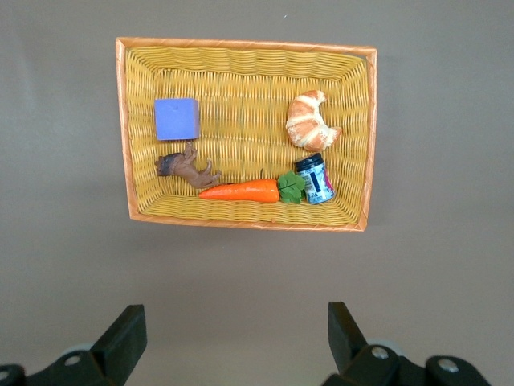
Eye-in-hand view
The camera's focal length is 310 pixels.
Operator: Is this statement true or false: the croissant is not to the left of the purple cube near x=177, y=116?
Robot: True
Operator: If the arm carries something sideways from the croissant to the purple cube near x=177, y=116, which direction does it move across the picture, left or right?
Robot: Left
